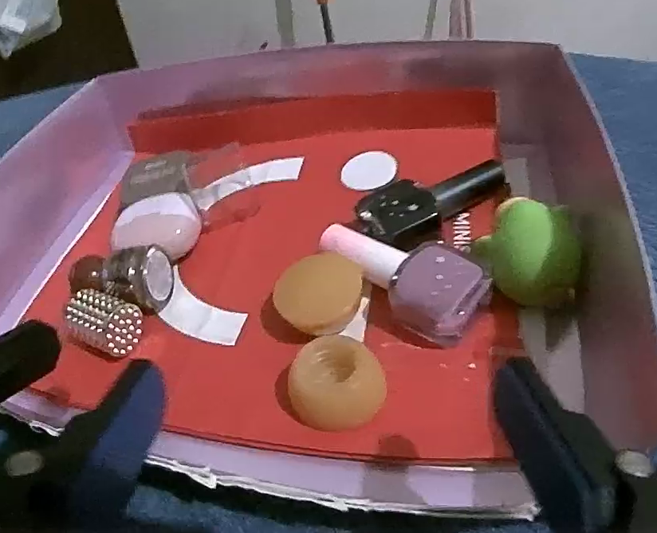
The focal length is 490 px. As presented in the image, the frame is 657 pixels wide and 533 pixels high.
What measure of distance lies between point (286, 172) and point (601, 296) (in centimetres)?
19.7

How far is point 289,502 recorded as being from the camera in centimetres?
15.9

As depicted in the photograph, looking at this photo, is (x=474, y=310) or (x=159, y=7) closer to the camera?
(x=474, y=310)

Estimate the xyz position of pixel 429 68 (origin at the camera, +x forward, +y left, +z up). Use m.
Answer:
(0.259, -0.058, 0.113)

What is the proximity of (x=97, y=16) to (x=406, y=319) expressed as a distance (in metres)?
1.495

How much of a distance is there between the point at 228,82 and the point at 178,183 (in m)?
0.076

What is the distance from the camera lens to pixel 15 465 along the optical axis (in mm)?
67

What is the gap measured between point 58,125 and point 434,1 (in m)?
1.250

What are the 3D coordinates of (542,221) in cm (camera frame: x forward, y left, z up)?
(18.0, -8.5, 1.7)

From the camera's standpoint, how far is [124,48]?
1406mm

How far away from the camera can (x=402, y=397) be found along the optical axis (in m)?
0.178

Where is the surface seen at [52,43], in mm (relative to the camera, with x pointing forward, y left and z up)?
(1058, 744, 586)

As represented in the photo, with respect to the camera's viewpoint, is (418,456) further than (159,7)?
No

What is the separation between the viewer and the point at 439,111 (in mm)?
276

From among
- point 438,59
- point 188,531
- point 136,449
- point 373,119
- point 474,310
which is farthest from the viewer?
point 373,119

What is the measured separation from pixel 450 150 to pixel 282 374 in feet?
0.532

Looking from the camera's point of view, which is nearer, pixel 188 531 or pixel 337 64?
pixel 188 531

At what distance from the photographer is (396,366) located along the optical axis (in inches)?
7.43

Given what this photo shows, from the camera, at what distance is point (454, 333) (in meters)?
0.183

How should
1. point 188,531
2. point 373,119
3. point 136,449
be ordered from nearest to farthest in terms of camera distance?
1. point 136,449
2. point 188,531
3. point 373,119

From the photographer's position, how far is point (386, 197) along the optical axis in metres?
0.231

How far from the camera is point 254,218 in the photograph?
27.2 cm

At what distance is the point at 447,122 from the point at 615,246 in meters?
0.159
